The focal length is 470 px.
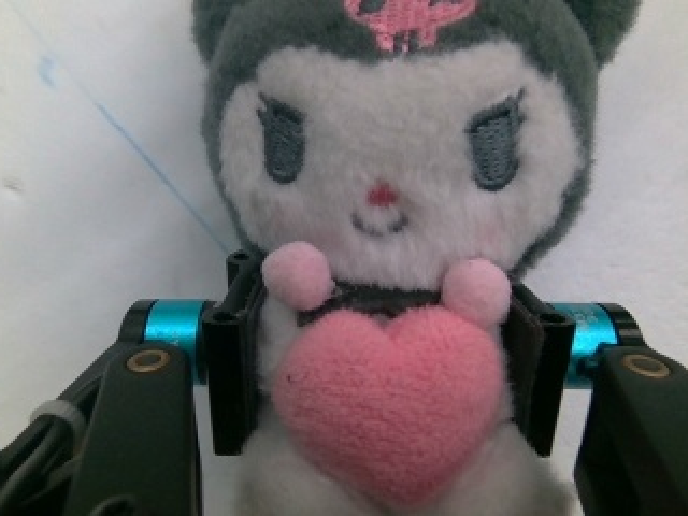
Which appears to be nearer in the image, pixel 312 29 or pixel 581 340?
pixel 312 29

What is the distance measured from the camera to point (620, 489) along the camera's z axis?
0.217 feet

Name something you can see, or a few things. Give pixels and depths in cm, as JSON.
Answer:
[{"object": "plush", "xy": [394, 216], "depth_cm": 6.3}]

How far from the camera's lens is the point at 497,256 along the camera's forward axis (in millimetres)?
66

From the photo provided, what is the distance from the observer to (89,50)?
0.126 meters

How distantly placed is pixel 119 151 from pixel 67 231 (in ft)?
0.085

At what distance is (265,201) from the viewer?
0.212ft

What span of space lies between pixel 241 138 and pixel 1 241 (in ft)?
0.330

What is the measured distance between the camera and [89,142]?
4.93 inches

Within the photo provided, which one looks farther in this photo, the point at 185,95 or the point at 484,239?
the point at 185,95

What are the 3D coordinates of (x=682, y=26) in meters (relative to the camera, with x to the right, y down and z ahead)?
(0.094, -0.064, 0.133)

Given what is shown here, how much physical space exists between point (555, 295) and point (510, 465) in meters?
0.076

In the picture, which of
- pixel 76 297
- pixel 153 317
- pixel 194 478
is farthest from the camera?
pixel 76 297

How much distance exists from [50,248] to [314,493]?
105 mm

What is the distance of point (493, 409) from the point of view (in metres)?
0.064

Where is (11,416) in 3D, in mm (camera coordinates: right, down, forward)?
(-90, 43, 122)

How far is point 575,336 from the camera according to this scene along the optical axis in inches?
3.21

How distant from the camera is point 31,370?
12.2 centimetres
